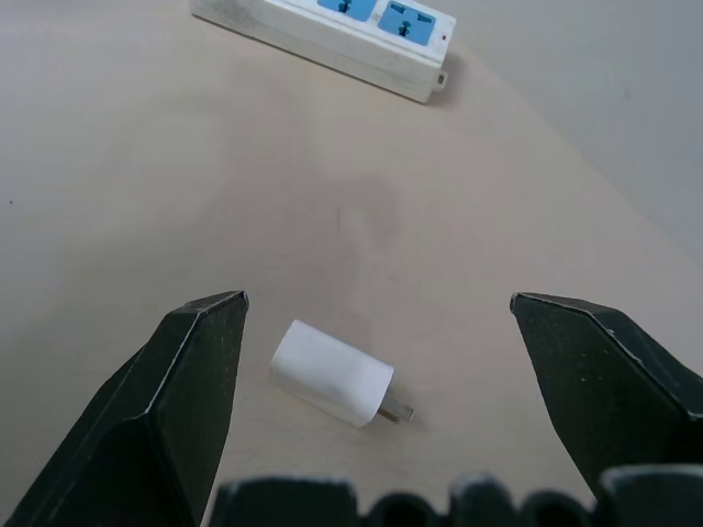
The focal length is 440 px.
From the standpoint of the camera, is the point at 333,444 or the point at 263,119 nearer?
the point at 333,444

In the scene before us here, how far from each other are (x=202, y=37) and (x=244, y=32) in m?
0.028

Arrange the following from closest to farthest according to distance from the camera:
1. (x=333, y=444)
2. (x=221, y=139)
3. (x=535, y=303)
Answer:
(x=535, y=303) → (x=333, y=444) → (x=221, y=139)

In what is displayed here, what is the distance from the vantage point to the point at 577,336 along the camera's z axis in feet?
0.251

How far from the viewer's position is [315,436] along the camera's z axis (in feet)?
0.595

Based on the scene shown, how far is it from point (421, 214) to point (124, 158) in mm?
161

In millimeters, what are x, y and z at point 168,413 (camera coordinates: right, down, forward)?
(-25, 21, 61)

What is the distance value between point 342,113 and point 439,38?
8.6 cm

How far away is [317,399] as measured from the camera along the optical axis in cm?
17.8

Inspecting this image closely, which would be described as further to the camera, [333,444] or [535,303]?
[333,444]

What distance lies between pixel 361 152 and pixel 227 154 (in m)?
0.079

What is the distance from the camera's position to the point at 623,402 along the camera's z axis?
0.066 metres

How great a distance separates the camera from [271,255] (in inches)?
8.56

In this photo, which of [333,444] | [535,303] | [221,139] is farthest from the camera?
[221,139]

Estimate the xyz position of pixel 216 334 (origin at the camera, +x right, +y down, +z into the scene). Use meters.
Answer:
(-0.024, 0.014, 0.082)

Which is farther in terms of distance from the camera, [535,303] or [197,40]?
[197,40]

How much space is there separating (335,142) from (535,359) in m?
0.199

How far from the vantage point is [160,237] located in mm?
207

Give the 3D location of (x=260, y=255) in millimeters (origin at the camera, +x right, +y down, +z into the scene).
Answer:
(-42, -3, 216)

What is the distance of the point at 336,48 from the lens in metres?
0.288

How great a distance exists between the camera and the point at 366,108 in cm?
28.4

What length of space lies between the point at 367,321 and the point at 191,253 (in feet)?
0.295

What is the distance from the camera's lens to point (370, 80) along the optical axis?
295mm
